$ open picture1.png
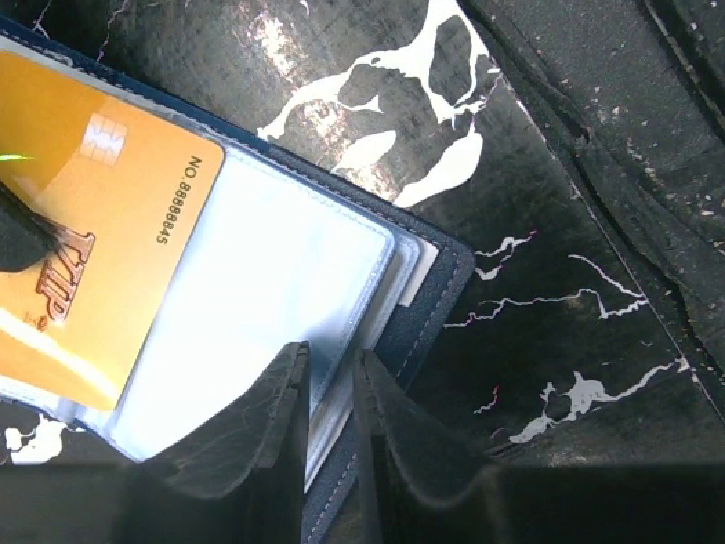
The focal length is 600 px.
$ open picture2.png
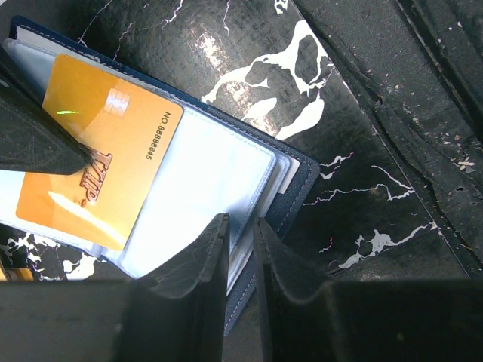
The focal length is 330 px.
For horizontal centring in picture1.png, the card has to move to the right.
